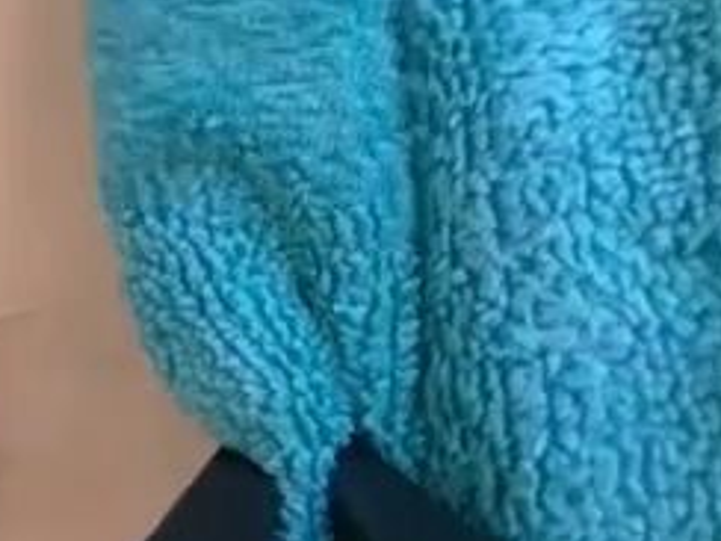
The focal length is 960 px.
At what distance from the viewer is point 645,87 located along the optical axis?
0.371 feet

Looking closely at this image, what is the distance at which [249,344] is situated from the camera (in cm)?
10.4

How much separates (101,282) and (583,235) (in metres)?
0.059

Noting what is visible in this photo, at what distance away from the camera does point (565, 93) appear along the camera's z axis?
0.113m

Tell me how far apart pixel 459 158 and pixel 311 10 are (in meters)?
0.024

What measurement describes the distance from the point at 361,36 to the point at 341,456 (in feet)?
0.161

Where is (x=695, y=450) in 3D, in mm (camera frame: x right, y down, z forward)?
(33, 19, 104)

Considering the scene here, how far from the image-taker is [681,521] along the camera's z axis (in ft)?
0.334

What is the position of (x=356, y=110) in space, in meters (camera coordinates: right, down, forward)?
(-0.001, -0.018, 0.112)

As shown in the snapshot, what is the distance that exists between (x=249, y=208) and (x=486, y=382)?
0.107 ft

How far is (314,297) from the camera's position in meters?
0.108

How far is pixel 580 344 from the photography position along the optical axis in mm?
106

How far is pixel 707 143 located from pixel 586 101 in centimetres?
1.3

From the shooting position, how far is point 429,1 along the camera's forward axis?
0.383 feet

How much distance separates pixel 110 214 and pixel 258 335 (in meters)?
0.026

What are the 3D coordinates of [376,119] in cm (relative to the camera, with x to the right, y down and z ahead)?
(0.1, -1.7, 11.3)

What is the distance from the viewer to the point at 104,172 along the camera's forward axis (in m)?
0.116

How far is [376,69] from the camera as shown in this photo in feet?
0.378
